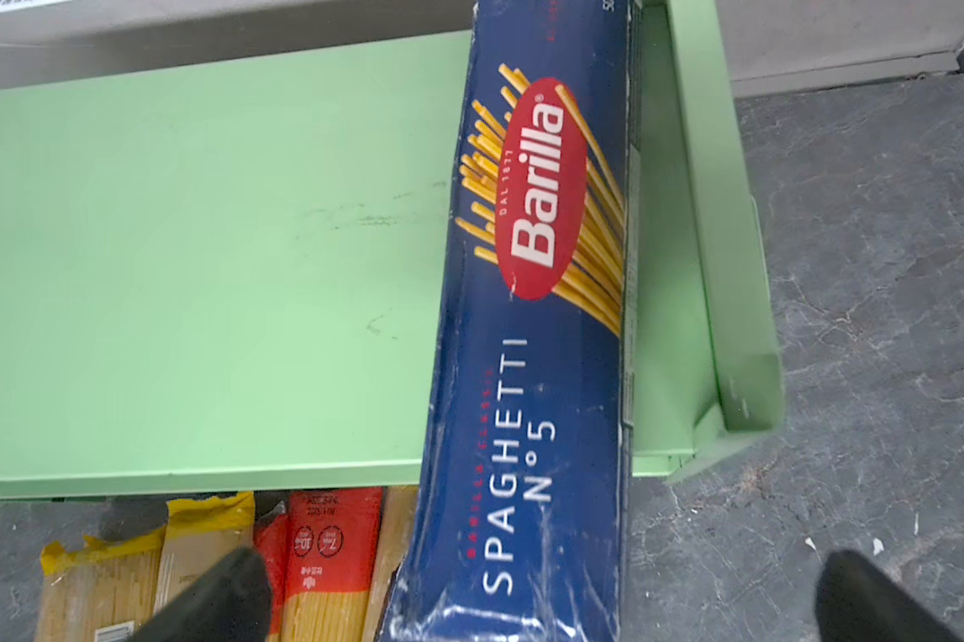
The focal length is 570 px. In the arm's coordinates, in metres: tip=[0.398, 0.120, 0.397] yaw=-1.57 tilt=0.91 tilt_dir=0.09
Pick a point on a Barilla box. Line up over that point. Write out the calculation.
Barilla box: pixel (510, 570)
Where the gripper would land: (584, 557)
Gap right in the image ≈ -0.022 m
Gap up in the image ≈ -0.003 m
Image right, in the arm's axes = (cos(yaw), sin(yaw)) = (cos(-1.57), sin(-1.57)) = (0.001, -1.000)
Image up, in the arm's axes = (-sin(yaw), cos(yaw)) = (1.000, 0.001)
Move = gap right × image right + gap up × image up = -0.022 × (0.001, -1.000) + (-0.003) × (1.000, 0.001) = (-0.003, 0.022) m
Goal = tip + move = (0.398, 0.120) + (-0.003, 0.022) = (0.395, 0.142) m
Distance to move = √((-0.003)² + 0.022²) = 0.022 m
Already lined up (within 0.02 m)? 0.022 ≥ 0.02, so no
